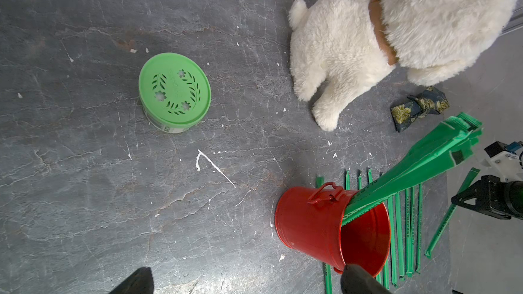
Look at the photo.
Q: If the small round green-lidded jar is moved to line up with the still gripper, must that move be to the right? (Y/N)
A: Y
Q: The fluffy white toy dog doesn't move. Which way, right or left, does the small round green-lidded jar need to travel in the image to reach it?
A: right
Q: To drag the fluffy white toy dog across to the small round green-lidded jar, does it go up or down in the image?
A: down
